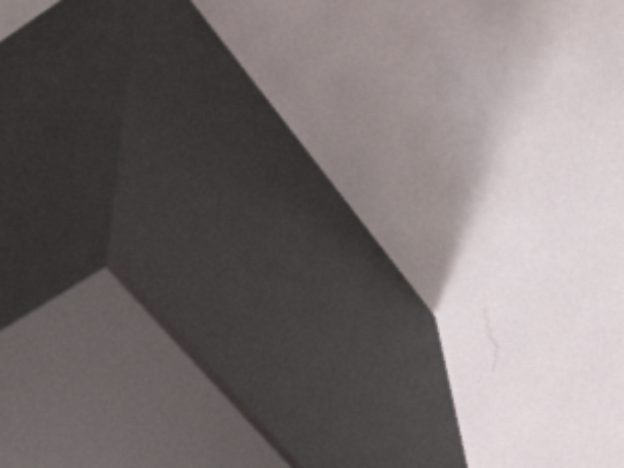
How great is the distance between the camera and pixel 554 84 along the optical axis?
0.403ft

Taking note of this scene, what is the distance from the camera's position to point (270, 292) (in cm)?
9.5

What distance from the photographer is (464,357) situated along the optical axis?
0.139 m

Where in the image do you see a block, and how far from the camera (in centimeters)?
[53, 436], 8.1 centimeters

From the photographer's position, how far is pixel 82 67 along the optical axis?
3.92 inches

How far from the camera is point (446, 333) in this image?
0.137 metres
